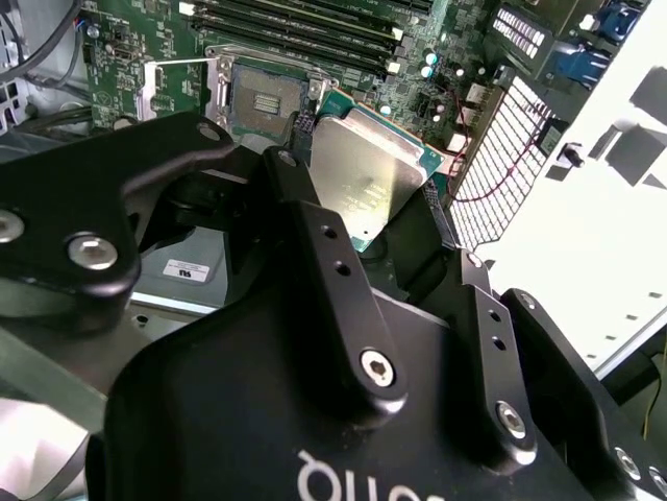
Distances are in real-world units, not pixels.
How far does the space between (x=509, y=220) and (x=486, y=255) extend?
0.109 feet

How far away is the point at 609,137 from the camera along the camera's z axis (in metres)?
0.317

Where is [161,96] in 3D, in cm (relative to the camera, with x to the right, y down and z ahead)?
(-13.7, -12.3, 33.2)

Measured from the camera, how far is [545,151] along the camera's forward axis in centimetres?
19.7

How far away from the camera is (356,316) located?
75 millimetres

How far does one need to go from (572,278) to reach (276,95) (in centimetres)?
37.4

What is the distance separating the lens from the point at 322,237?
8.9 cm

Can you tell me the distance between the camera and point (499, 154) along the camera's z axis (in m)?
0.270

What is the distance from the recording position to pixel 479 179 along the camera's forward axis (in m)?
0.294

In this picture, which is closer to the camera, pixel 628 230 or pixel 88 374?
pixel 88 374

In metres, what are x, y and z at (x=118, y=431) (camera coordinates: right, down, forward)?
(-0.029, 0.024, 0.055)

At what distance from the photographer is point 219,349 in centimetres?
6.6

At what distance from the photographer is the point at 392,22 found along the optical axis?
28.9 centimetres

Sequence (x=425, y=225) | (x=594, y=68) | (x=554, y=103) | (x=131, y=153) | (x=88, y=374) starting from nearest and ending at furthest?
(x=88, y=374) → (x=131, y=153) → (x=425, y=225) → (x=594, y=68) → (x=554, y=103)

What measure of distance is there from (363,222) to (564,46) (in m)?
0.137

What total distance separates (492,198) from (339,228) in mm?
195

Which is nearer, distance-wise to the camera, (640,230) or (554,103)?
(554,103)

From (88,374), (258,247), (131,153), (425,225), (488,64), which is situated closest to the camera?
(88,374)

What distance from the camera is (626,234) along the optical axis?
1.362 ft

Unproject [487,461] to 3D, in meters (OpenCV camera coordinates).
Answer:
(0.027, 0.037, 0.071)

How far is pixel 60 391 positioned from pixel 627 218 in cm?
48.0

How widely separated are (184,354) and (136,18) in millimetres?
321

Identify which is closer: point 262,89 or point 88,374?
point 88,374
